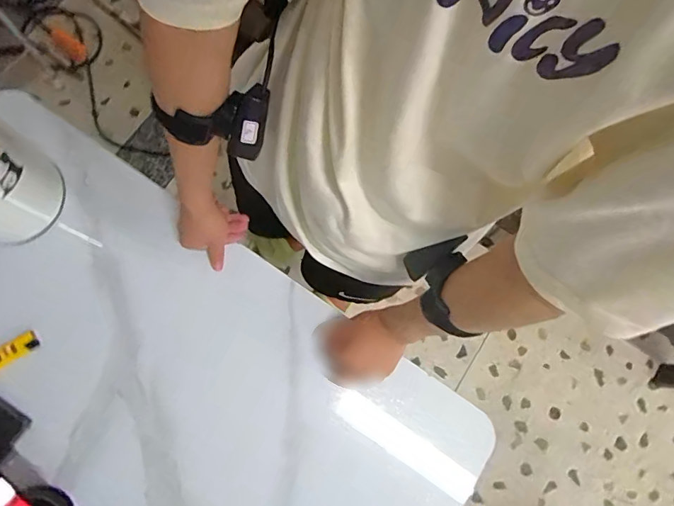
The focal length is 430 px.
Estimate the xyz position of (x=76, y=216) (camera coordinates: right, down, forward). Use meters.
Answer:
(-0.379, -0.053, 0.616)

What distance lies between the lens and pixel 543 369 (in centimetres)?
142.3

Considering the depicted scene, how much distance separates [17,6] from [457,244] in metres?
1.837

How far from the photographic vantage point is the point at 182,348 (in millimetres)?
600

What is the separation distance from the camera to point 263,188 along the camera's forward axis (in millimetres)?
563

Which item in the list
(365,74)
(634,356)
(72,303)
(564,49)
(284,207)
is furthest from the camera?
(634,356)

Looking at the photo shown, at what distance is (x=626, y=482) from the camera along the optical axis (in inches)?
53.93

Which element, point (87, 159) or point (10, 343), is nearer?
point (10, 343)

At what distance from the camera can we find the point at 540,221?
305 mm

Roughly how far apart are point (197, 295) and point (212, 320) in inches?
1.69

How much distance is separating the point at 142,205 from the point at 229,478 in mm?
402

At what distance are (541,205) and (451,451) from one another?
17.05 inches

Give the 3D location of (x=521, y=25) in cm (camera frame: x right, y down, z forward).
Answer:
(8.5, -10.5, 20.5)

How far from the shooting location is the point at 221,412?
1.944ft

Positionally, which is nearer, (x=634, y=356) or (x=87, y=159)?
(x=87, y=159)

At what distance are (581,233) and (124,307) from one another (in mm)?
565

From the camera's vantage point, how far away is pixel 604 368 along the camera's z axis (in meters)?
1.420

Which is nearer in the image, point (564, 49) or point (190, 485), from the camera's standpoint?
point (564, 49)

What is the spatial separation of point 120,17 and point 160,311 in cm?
148.4

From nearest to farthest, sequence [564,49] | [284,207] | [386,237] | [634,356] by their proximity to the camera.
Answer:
[564,49] → [386,237] → [284,207] → [634,356]

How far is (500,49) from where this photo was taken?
0.221 meters

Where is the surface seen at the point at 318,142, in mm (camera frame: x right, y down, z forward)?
(-16, -97, 381)

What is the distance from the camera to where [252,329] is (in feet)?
2.033
